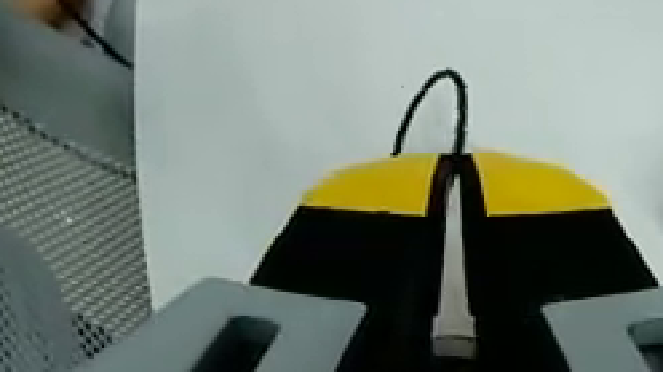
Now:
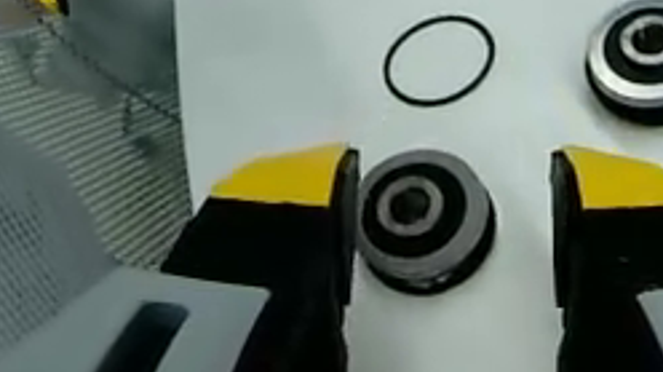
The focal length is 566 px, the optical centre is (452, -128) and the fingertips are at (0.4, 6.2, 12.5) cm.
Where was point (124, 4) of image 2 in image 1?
[58, 74]
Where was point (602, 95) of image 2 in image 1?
out of view
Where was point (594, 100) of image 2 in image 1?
out of view
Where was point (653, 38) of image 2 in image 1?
out of view
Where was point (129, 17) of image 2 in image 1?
[71, 89]
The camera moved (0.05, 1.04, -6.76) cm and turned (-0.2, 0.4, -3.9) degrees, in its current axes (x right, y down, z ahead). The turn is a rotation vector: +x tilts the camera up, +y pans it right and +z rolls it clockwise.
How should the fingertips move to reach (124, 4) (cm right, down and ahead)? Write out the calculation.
Match in image 1: (58, 74)
Lens distortion: too large to triangulate
Depth by eye ~ 26.7 cm
Right of the camera ~ -18.0 cm
Down from the camera ~ 7.2 cm
From the fingertips = (right, down, depth) - fingertips = (-18.0, 7.2, 26.7) - (0.4, 6.2, 12.5) = (-18.4, 1.0, 14.2) cm
Would the fingertips close on that exact spot? no
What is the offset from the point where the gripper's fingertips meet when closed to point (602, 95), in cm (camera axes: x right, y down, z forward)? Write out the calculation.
Match in image 1: out of view, so can't triangulate
Depth by eye ~ 16.1 cm
Right of the camera ~ 4.6 cm
Down from the camera ~ 6.9 cm
From the fingertips = (right, down, depth) - fingertips = (4.6, 6.9, 16.1) - (0.4, 6.2, 12.5) = (4.2, 0.7, 3.6) cm
Would the fingertips close on that exact spot? no
